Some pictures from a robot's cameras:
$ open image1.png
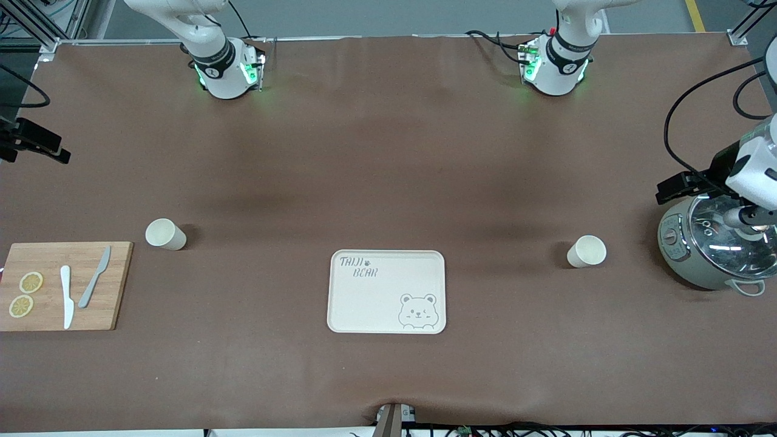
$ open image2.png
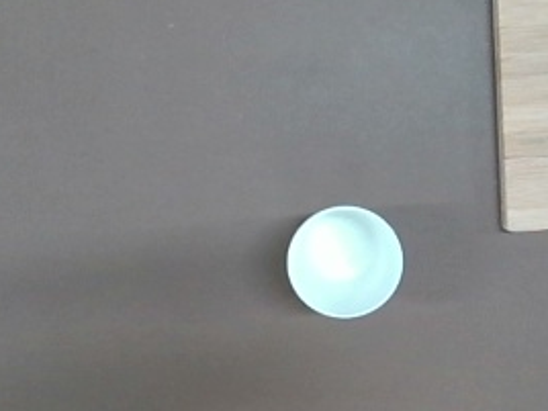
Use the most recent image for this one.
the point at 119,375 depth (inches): 24.6
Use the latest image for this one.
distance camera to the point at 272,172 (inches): 24.0
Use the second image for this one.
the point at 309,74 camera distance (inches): 23.7
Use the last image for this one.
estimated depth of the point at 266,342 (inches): 24.3
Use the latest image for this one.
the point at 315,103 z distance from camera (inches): 23.7
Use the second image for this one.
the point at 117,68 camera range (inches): 24.0
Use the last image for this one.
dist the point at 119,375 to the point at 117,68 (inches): 9.4
